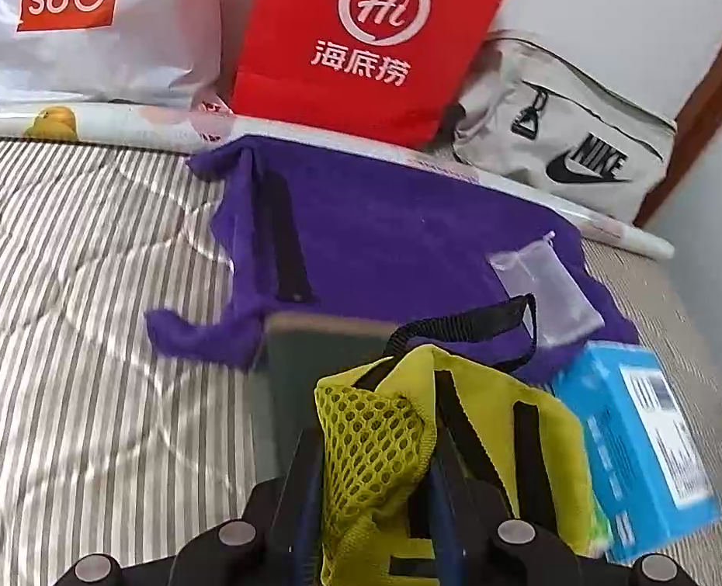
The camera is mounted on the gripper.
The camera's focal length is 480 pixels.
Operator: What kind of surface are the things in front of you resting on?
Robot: A striped, quilted mattress
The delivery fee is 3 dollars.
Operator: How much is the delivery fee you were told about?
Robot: The delivery fee is 3 dollars.
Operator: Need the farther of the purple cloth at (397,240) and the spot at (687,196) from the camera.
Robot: spot at (687,196)
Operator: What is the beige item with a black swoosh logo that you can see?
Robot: A Nike bag
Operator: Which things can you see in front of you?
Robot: I can see a purple cloth, a red bag, a white bag, a beige Nike bag, a long roll, a blue box, a small translucent pouch, a dark flat object and a yellow-green item with mesh and black straps.
